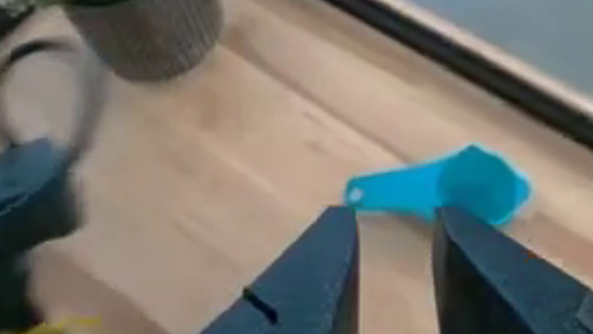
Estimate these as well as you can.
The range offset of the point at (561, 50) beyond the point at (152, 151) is ninety-six centimetres.
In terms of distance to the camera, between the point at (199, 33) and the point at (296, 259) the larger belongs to the point at (199, 33).
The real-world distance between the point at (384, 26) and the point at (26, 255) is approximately thirty-nine centimetres.
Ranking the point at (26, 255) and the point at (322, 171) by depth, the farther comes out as the point at (322, 171).
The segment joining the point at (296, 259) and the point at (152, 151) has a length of fifty-six centimetres.
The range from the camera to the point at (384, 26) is sixty-four centimetres.
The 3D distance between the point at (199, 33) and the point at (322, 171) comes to seventeen centimetres.
